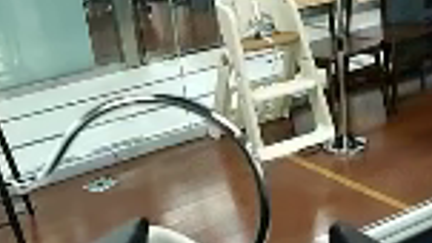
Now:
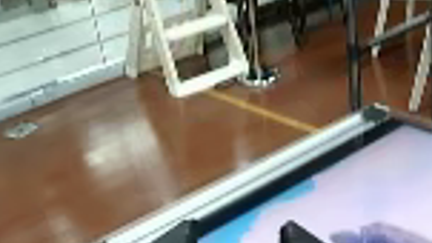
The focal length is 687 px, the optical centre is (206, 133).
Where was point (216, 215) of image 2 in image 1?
out of view
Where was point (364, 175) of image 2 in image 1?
out of view
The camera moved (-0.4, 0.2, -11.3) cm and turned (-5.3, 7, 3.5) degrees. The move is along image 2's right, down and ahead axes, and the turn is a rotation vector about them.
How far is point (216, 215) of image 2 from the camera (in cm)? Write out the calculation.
Same point in image 1: out of view, so can't triangulate
Estimated depth ≈ 119.5 cm
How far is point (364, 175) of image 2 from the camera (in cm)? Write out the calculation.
Same point in image 1: out of view, so can't triangulate
Estimated depth ≈ 124.6 cm
